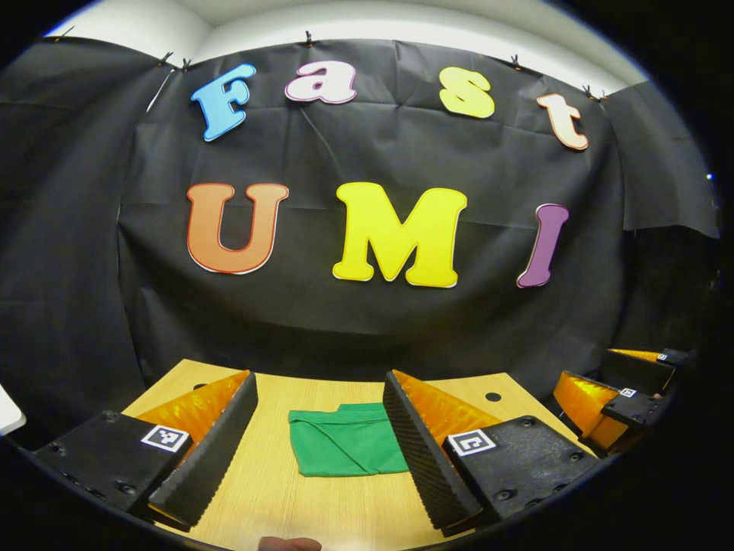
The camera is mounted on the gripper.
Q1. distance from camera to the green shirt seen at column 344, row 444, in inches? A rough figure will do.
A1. Roughly 16in from the viewpoint.

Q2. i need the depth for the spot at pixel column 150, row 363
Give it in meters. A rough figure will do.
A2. Looks like 0.54m.

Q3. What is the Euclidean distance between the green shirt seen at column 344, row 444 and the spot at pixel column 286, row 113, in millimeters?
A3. About 923mm.

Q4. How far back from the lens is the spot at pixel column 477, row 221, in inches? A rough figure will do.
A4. It's about 23in away.

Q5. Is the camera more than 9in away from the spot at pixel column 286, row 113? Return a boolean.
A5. true

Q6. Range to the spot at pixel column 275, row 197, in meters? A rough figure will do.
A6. About 0.53m.

